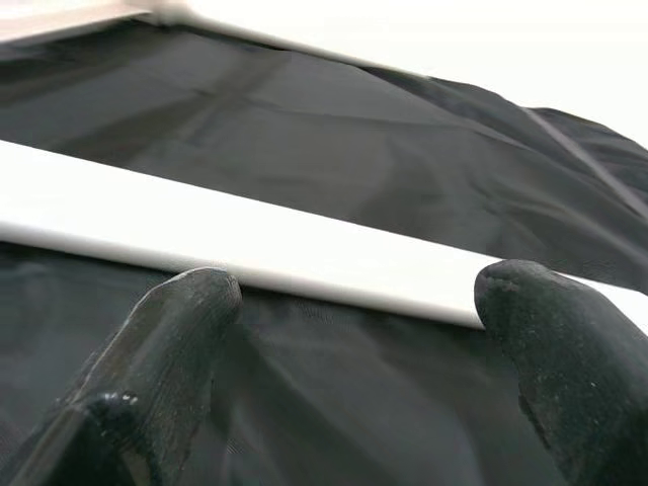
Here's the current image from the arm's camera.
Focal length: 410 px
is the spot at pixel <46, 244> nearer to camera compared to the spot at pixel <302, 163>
yes

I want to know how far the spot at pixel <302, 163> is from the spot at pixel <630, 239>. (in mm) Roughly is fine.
around 206 mm

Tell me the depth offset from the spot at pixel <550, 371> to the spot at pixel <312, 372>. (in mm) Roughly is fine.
around 44 mm

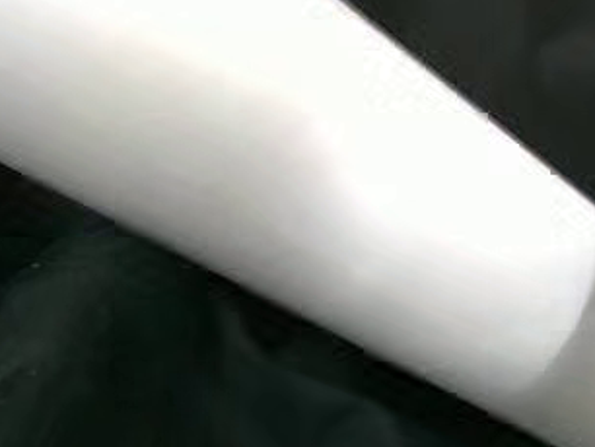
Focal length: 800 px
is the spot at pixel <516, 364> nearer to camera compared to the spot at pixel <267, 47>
no

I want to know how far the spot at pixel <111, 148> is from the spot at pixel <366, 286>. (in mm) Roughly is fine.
around 31 mm

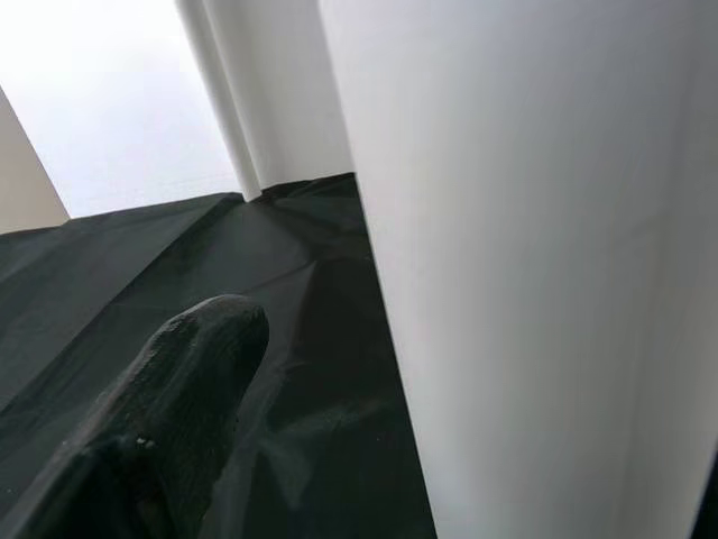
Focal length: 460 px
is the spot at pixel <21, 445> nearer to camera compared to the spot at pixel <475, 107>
no

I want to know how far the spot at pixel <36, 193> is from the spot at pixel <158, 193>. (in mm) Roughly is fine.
around 139 mm

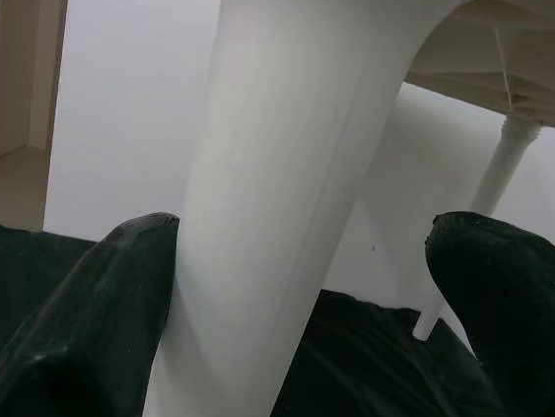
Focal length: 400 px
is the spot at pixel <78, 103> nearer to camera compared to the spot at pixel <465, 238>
no

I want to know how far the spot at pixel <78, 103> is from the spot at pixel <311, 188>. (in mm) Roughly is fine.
around 541 mm

